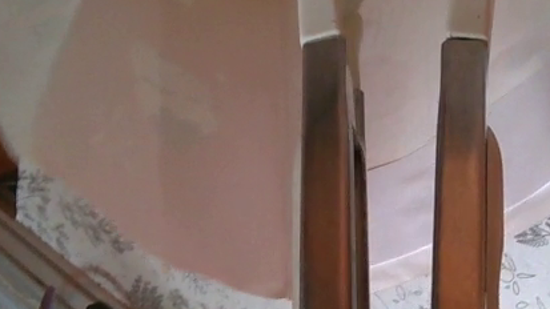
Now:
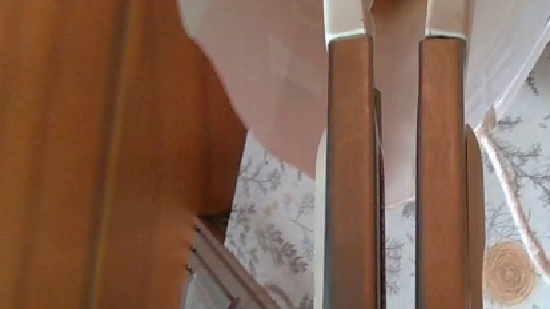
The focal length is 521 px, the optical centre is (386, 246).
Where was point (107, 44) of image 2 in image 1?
out of view
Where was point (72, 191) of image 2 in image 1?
out of view
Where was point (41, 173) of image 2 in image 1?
out of view
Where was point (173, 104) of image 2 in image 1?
out of view
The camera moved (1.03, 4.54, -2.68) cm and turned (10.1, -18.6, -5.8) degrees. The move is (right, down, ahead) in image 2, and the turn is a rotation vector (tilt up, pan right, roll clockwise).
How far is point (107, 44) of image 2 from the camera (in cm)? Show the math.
In image 1: out of view, so can't triangulate
Depth by eye: about 52.3 cm
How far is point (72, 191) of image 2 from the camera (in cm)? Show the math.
In image 1: out of view, so can't triangulate
Depth by eye: about 56.8 cm
